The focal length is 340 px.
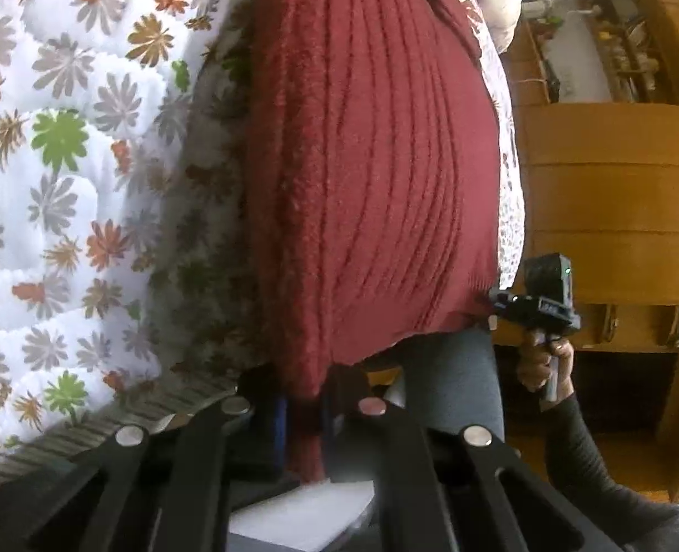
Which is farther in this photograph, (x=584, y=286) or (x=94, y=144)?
(x=584, y=286)

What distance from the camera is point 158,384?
0.099 m

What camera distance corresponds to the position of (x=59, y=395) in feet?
0.213

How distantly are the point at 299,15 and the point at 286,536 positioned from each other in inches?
12.53

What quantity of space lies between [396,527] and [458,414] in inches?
14.87

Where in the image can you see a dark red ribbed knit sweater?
(373, 144)

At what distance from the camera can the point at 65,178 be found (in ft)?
0.175

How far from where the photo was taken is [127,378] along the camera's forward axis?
0.087 metres

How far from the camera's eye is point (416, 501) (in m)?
0.051

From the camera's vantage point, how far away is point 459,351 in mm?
415

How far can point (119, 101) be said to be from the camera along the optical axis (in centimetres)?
5.7

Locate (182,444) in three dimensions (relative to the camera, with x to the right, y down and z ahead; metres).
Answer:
(-0.033, 0.037, 0.062)

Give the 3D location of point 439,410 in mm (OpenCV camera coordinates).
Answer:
(124, 162, 382)

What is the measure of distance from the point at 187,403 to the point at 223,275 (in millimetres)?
52

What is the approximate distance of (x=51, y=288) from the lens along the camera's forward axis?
59 mm

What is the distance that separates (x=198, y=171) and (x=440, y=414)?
0.387m

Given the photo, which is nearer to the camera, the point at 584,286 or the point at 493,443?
the point at 493,443

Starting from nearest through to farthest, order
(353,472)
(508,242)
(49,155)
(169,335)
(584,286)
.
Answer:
(49,155), (353,472), (169,335), (508,242), (584,286)
